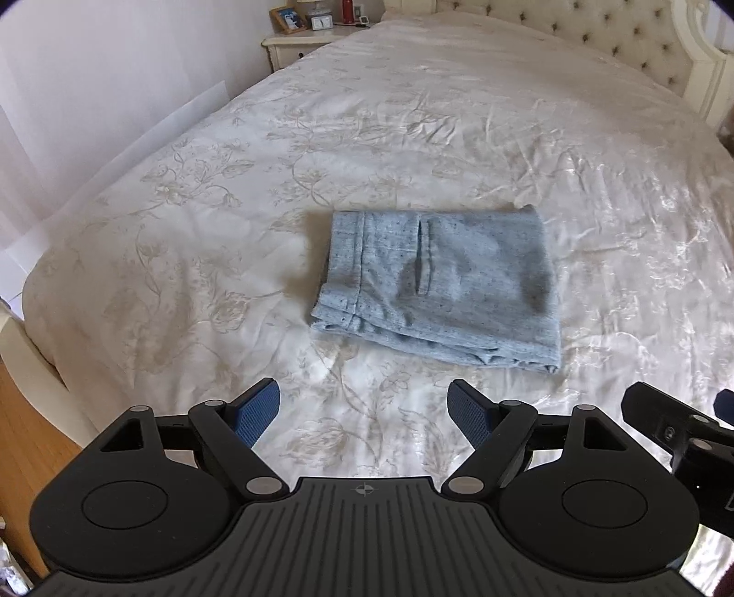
depth from camera for pixel <325, 122>
(in cm) Number only.

61.3

For this photo, is pixel <482, 475> or pixel <83, 255> closer to the camera?

pixel <482, 475>

I need to know: is pixel <390, 413> over 80 centimeters from the camera?

No

Need to know if pixel <337, 322> is further from the camera than pixel <208, 127>.

No

Measure the straight-line distance from pixel <390, 413> to pixel <482, 475>. (in cm) Number only.

26.9

